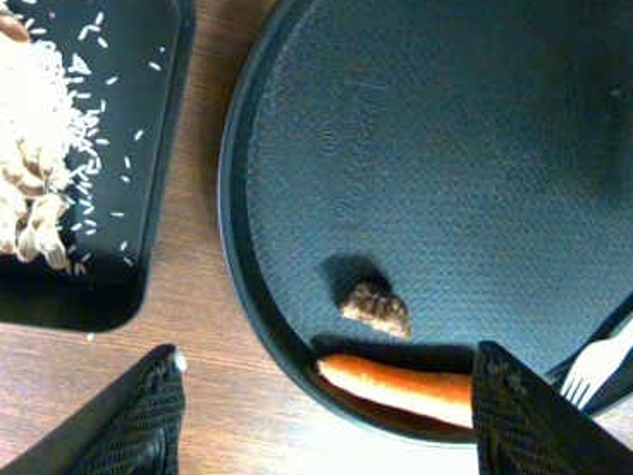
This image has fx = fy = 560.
<question>Is the carrot at column 430, row 394 to the gripper's left or to its right?</question>
<answer>right</answer>
<question>Could you work out how far sideways the hand has to go to line up with the cream fork at column 599, row 360 in centimeters? A rough figure will do. Just the number. Positive means right.</question>
<answer>19</answer>
<question>Work out how far the gripper fingertips are from the shallow black tray at column 511, row 105. (in centimeters) A rough figure will do. Just the number.</question>
<answer>27</answer>
